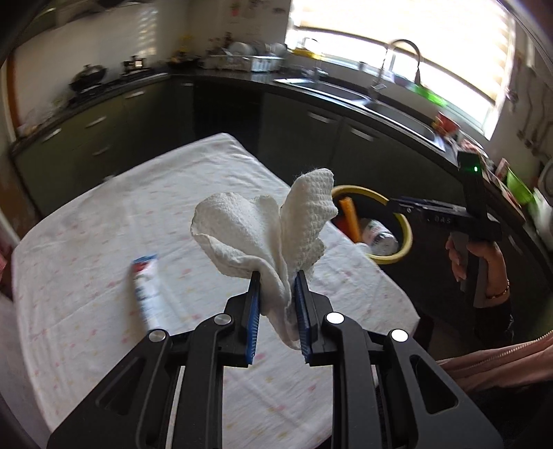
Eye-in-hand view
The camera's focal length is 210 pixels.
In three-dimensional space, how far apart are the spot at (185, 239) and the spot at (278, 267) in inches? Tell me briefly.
I get 9.1 inches.
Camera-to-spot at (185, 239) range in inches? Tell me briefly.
Around 11.8 inches.
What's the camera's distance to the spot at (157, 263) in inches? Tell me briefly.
About 10.5 inches.
